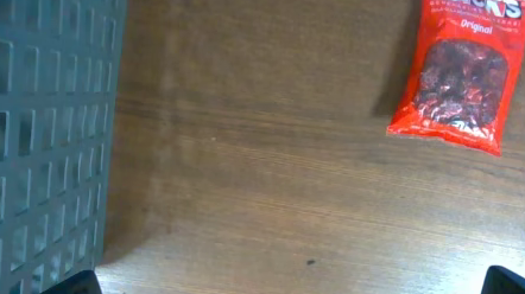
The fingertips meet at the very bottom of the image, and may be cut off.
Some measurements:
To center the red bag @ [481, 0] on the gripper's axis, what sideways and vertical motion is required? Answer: Right 16.9 cm and up 4.4 cm
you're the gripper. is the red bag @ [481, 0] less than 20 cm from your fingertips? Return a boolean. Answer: False
